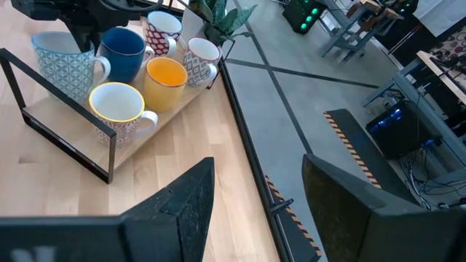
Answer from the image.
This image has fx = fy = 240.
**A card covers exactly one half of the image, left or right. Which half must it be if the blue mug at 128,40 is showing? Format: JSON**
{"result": "right"}

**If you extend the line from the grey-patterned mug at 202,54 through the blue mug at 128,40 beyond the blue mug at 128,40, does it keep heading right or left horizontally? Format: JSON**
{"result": "left"}

